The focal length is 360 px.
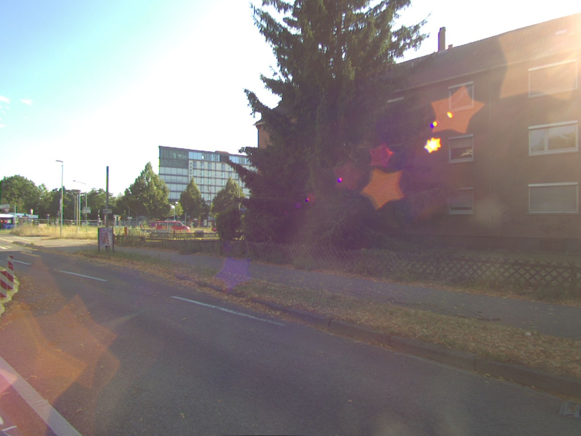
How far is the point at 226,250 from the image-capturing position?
15.1m

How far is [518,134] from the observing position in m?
18.6

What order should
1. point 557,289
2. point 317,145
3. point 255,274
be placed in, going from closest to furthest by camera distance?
point 557,289, point 255,274, point 317,145

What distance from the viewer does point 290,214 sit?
15.0m

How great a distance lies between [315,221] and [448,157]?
1029 cm

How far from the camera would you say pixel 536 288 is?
7.47 meters

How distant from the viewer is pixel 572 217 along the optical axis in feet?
56.7

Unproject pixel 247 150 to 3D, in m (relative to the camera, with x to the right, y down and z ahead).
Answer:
(-2.06, -3.09, 16.97)

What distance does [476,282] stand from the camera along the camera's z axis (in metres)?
8.23

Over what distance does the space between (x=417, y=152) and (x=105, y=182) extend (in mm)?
13441

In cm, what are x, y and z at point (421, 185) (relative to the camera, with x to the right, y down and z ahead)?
(568, -138, 1623)

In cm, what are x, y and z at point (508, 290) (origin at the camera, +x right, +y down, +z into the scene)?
(445, 145, 772)

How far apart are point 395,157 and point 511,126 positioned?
879 centimetres

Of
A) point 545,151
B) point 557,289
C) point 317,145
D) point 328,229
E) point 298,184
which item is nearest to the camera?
point 557,289

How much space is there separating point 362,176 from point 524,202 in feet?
29.3

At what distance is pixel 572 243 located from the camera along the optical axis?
17.3 metres

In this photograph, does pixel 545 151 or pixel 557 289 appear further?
pixel 545 151

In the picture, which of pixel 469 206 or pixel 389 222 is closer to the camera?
pixel 389 222

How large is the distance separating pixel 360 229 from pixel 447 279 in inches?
231

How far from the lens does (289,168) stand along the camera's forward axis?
15.6 m

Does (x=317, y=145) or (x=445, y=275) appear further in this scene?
(x=317, y=145)

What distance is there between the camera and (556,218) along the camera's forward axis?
57.9 feet

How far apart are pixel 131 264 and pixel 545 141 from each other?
22896 millimetres
